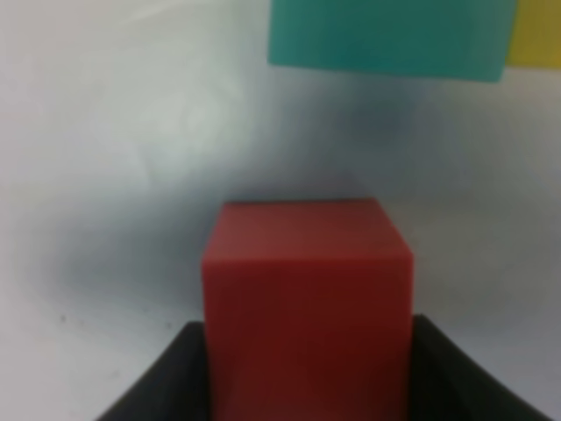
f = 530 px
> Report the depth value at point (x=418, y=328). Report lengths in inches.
roughly 4.9 inches
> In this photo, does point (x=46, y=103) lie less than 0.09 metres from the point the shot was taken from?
no
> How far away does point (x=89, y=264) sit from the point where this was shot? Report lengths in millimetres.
roughly 151 millimetres
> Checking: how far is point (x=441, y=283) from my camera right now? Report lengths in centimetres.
roughly 15.4 centimetres
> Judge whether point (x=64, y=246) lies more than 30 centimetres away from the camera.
no
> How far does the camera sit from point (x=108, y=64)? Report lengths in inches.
roughly 5.3 inches
